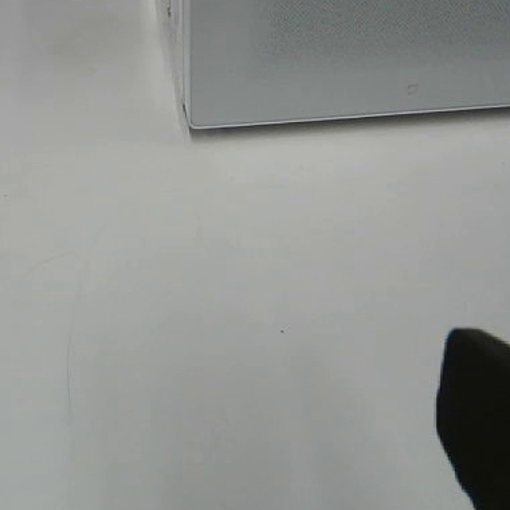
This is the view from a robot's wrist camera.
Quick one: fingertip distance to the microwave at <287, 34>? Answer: I'd put it at 39.6 cm.
